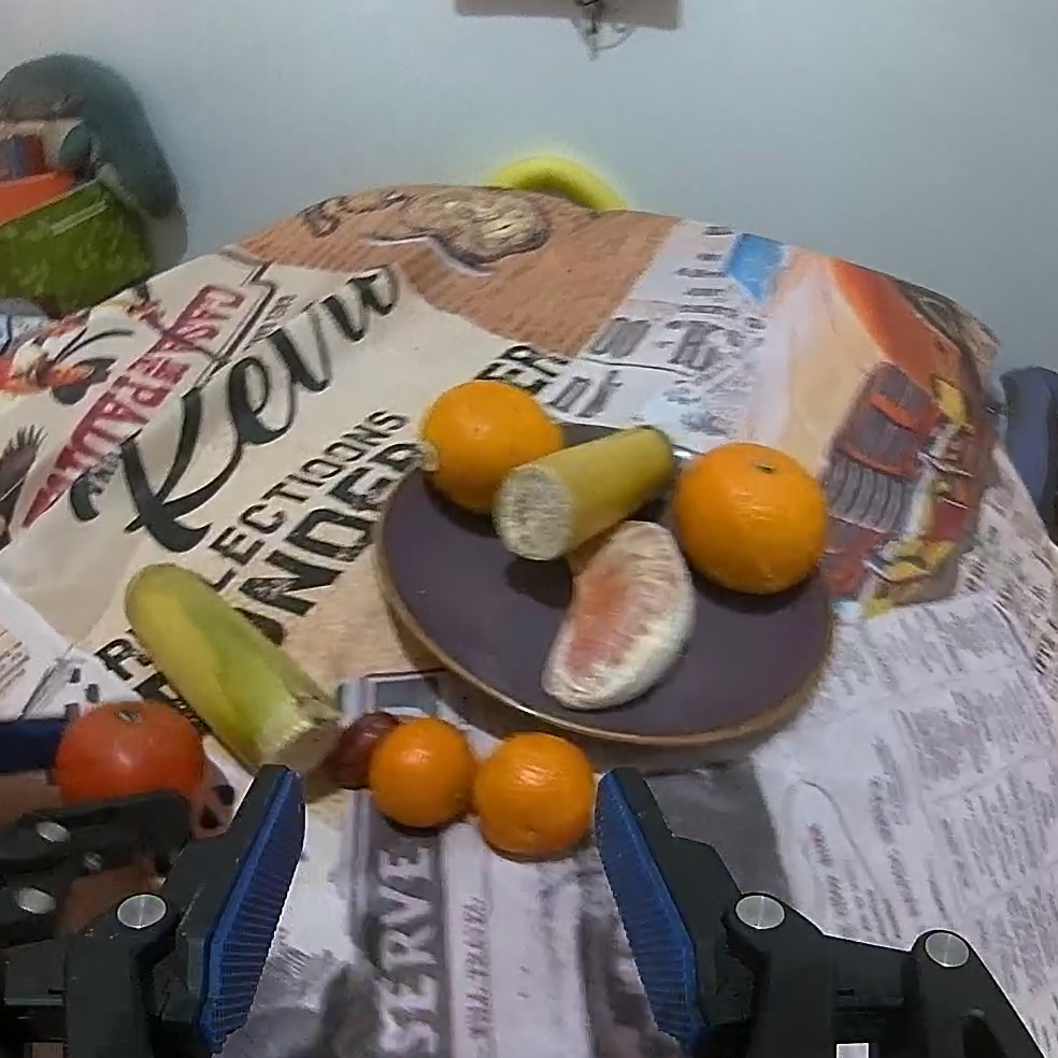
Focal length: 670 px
Which half of a non-mirrored copy of this photo contains the red tomato @ (120,746), left or right?

Left.

If the image were mirrored left-to-right, which side would the red tomato @ (120,746) be on relative to the peeled pomelo segment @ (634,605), left or right?

Right.

